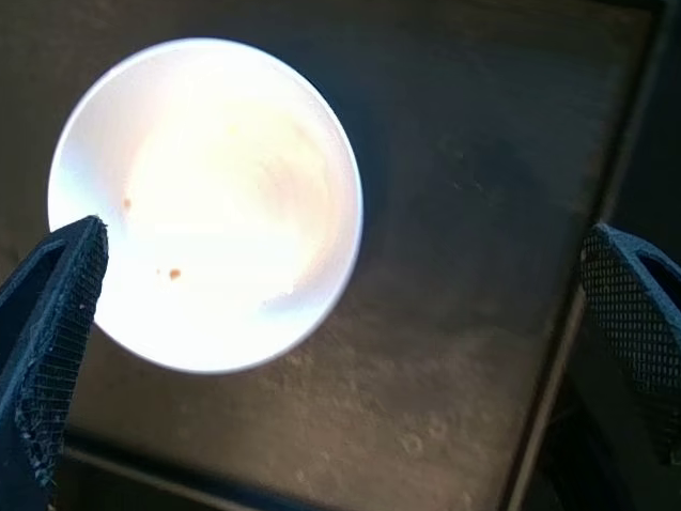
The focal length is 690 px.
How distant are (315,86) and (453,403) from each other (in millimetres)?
151

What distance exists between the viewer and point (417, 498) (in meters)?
0.31

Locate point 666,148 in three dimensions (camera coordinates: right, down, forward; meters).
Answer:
(0.132, -0.044, 0.291)

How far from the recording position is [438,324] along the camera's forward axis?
302 millimetres

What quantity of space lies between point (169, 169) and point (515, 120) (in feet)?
0.49

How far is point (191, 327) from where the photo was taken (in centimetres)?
28.9

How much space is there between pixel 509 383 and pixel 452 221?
0.240 ft

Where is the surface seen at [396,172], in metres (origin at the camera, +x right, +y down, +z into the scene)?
(0.023, -0.036, 0.301)

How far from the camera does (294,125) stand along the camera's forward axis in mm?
279

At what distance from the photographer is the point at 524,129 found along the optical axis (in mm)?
292

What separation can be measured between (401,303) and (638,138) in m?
0.12

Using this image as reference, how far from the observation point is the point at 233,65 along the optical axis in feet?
0.88

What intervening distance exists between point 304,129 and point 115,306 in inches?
4.16

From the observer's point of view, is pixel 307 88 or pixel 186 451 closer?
pixel 307 88

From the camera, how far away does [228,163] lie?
0.30m

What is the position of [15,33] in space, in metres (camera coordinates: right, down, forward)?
(-0.157, -0.107, 0.323)

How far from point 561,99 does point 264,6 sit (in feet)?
0.44

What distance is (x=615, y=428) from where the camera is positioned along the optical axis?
300 millimetres

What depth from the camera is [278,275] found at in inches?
11.85

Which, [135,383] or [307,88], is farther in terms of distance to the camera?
[135,383]
